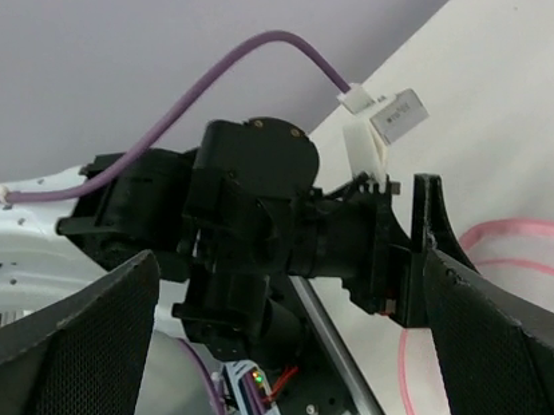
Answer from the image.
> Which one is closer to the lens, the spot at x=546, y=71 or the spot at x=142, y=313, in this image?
Of the spot at x=142, y=313 and the spot at x=546, y=71, the one nearer the lens is the spot at x=142, y=313.
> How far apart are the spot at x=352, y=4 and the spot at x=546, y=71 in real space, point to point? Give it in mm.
The estimated distance from the spot at x=546, y=71 to the spot at x=352, y=4 is 292 millimetres.
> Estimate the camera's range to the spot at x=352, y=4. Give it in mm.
In this image, the depth of the spot at x=352, y=4 is roughly 711 millimetres.
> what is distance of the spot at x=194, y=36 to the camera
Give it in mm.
Along the camera's viewing axis, the spot at x=194, y=36 is 667 millimetres out.
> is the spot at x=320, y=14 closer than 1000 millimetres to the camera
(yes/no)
Yes.
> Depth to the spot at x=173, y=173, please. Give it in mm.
The spot at x=173, y=173 has a depth from the camera of 340 millimetres.
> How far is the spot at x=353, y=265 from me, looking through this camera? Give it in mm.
The z-distance from the camera to the spot at x=353, y=265 is 359 millimetres.
